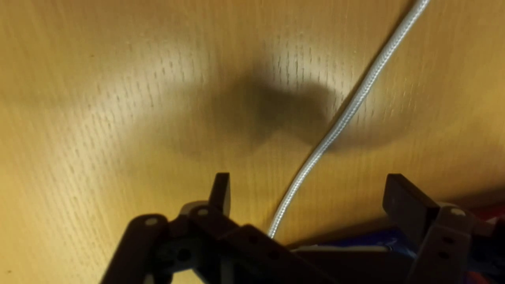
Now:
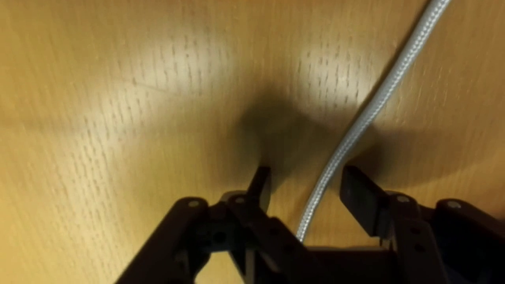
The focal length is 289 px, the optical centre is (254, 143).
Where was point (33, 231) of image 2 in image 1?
[73, 249]
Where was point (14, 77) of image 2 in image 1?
[64, 132]
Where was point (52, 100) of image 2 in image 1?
[93, 147]
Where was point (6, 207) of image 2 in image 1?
[51, 231]
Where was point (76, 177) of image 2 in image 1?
[110, 204]
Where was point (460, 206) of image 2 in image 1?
on the gripper
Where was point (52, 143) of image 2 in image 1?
[92, 179]
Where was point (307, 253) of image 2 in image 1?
on the gripper
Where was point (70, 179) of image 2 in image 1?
[105, 206]
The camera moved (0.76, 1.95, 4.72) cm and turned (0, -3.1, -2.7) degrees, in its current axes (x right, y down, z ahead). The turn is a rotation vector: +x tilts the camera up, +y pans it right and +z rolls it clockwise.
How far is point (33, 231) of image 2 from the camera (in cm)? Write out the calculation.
In image 1: (73, 249)
Lens distortion: small
Without the rotation = (73, 249) rotated by (0, 3.1, 2.7) degrees = (90, 238)
Disparity in x = 90 - 33 = 57 px
Pixels from centre = 90 - 254 = -164 px
Depth = (focal length * move right - pixels from centre * move ahead) / disparity = (289 * 0.76 - (-164) * 4.72) / 57 = (219.64 - (-774.08)) / 57 = 993.72 / 57 = 17.4 cm
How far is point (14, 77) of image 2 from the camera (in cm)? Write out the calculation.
In image 1: (64, 132)
Lens distortion: small
Without the rotation = (64, 132) rotated by (0, 3.1, 2.7) degrees = (86, 124)
Disparity in x = 86 - 14 = 72 px
Pixels from centre = 86 - 254 = -168 px
Depth = (focal length * move right - pixels from centre * move ahead) / disparity = (289 * 0.76 - (-168) * 4.72) / 72 = (219.64 - (-792.96)) / 72 = 1012.6 / 72 = 14.1 cm
